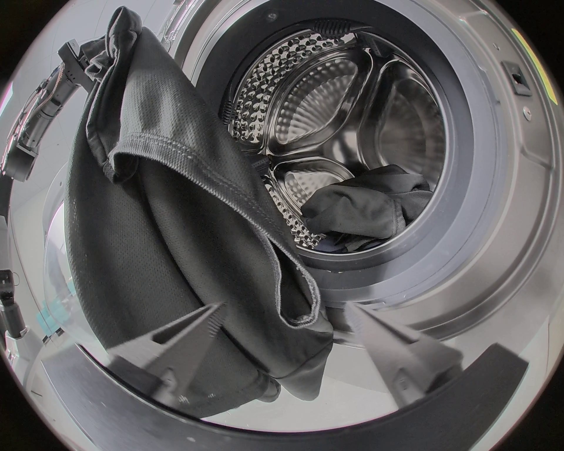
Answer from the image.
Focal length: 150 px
The camera depth at the point at (290, 104) is 37 cm.
The camera depth at the point at (311, 139) is 36 cm.
The camera depth at the point at (317, 262) is 21 cm.
The camera depth at the point at (373, 276) is 13 cm.
The camera depth at the point at (317, 171) is 39 cm.
The camera depth at the point at (356, 195) is 20 cm.
The point at (357, 189) lies at roughly 21 cm from the camera.
